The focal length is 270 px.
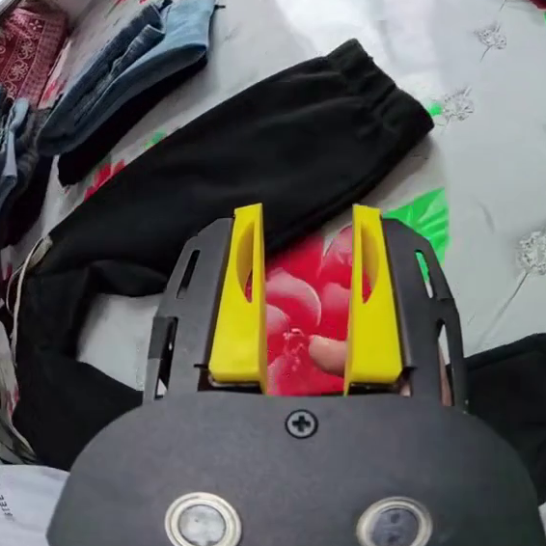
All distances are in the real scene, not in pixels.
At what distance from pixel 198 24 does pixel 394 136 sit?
0.325 meters

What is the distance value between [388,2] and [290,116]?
0.217 m

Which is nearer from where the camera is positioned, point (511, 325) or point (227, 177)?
point (511, 325)

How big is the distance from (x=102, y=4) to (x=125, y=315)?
1476 mm

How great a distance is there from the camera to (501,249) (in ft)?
0.519

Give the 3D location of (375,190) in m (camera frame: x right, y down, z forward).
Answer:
(0.084, -0.065, 0.203)

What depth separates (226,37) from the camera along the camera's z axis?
30.4 cm

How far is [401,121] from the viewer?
0.179 meters

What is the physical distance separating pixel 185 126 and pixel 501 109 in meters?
0.336

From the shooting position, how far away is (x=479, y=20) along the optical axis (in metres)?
0.151

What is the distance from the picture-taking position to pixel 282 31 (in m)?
0.260

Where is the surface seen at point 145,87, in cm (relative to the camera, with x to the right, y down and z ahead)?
(-19.4, -25.7, 30.6)

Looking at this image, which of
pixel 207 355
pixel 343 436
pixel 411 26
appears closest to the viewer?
pixel 343 436

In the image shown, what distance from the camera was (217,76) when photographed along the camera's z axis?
29.8 cm

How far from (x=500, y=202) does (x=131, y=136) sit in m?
0.488

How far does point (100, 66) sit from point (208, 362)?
46.7cm

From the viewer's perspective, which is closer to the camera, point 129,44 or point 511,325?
point 511,325

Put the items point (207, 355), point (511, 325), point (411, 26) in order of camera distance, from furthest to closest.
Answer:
point (411, 26)
point (511, 325)
point (207, 355)

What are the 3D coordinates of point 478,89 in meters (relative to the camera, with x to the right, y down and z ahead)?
(0.190, -0.159, 0.162)

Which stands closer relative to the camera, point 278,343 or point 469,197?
point 469,197

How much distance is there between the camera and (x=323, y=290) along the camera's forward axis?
21.8 cm

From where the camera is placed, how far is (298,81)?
22.1 centimetres

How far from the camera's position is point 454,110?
173 mm
